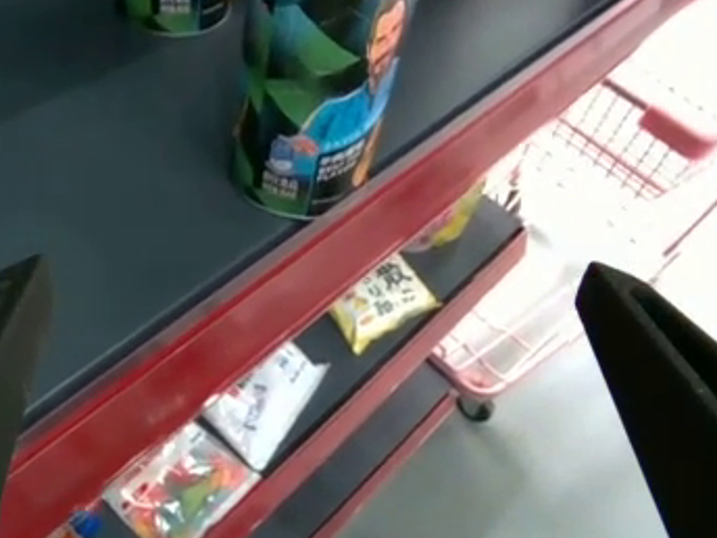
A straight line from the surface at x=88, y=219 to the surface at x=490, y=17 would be 29.5 centimeters long.
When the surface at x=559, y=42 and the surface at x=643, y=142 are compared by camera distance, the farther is the surface at x=643, y=142.
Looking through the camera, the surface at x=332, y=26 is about 26.1 centimeters away.
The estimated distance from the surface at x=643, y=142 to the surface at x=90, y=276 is 75.0 centimeters.
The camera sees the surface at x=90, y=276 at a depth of 27.6 centimeters.
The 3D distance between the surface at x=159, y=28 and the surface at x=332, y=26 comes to 16.7 centimeters.
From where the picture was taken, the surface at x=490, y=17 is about 46.1 centimeters away.
